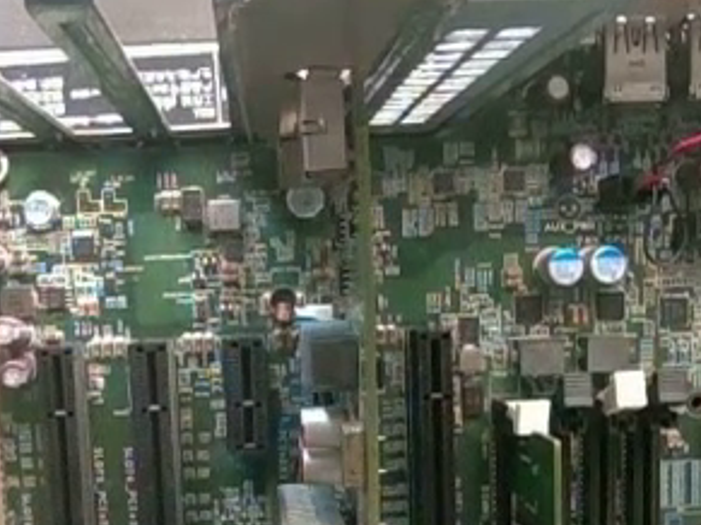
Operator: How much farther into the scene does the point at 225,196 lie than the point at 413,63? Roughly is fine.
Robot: 3 inches
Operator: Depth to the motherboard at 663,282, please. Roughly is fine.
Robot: 9 inches
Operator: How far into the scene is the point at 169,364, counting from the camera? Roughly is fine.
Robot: 8 inches
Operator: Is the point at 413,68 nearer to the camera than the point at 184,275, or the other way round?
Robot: the point at 413,68
